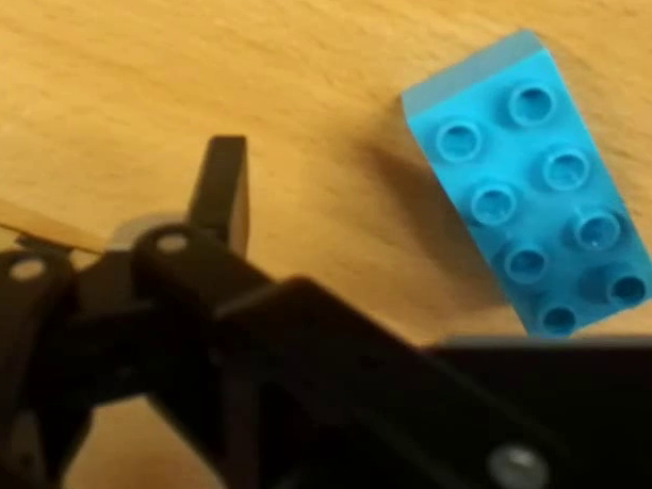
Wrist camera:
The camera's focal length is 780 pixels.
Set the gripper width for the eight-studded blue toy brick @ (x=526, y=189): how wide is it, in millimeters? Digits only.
31

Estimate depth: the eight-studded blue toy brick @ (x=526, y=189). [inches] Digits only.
6.4

